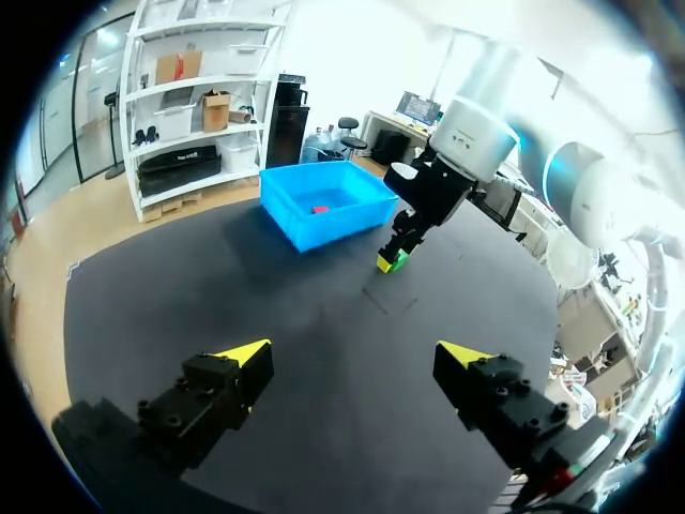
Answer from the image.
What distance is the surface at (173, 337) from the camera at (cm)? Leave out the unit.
19.5
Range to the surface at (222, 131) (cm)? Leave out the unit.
115.8
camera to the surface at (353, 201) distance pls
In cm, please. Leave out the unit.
49.7
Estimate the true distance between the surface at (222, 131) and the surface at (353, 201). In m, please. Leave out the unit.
1.346
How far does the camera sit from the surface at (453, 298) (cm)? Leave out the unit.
36.8
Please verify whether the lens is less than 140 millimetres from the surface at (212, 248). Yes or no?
no
